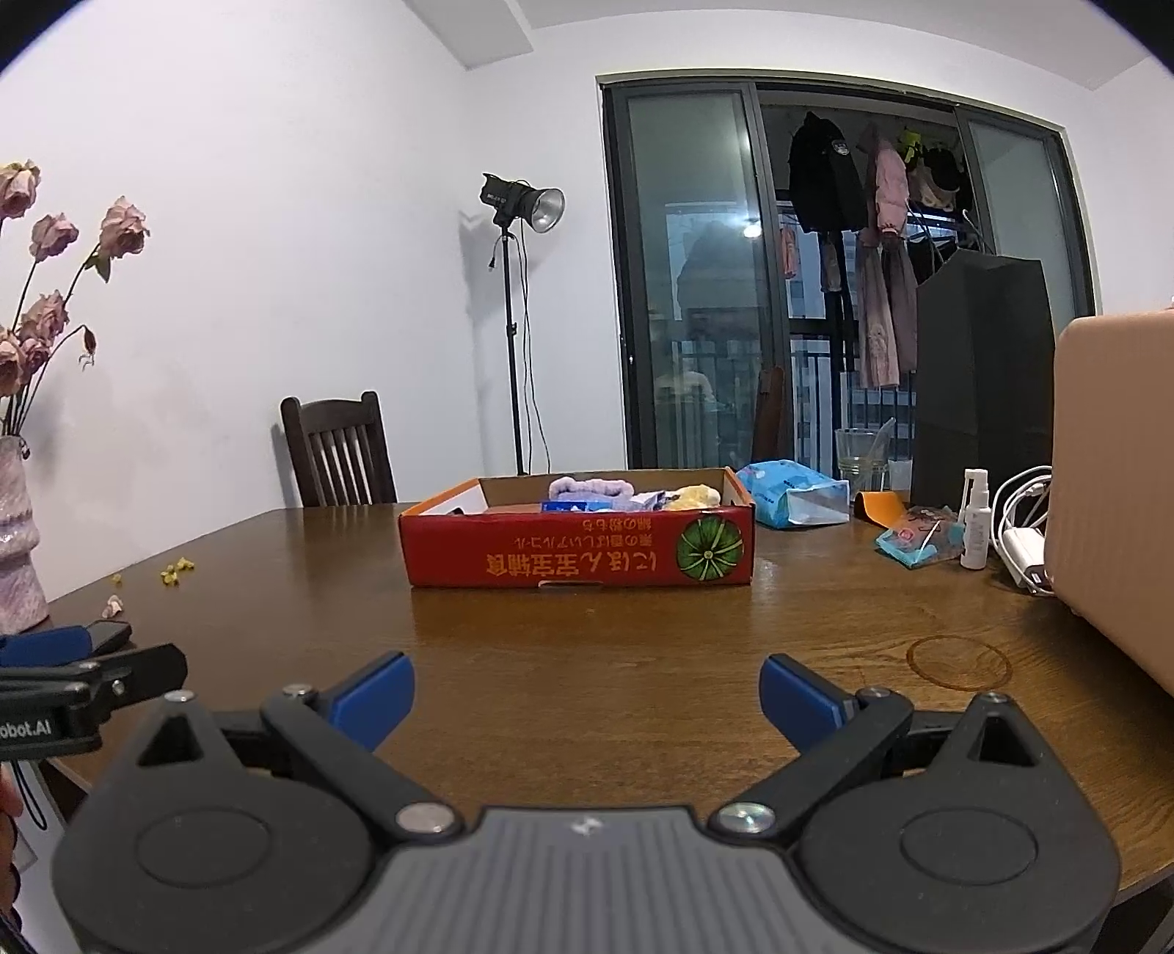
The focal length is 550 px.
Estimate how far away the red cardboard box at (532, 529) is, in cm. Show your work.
Real size ≈ 31.7 cm
Endpoints: (400, 533), (753, 525)
Apparent size = √((753 - 400)² + (533 - 525)²) = 353 px
Depth = focal length · real size / apparent size = 550 · 31.7 / 353 = 49.4 cm
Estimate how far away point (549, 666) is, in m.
0.348
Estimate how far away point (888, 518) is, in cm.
61.6
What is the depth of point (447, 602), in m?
0.467
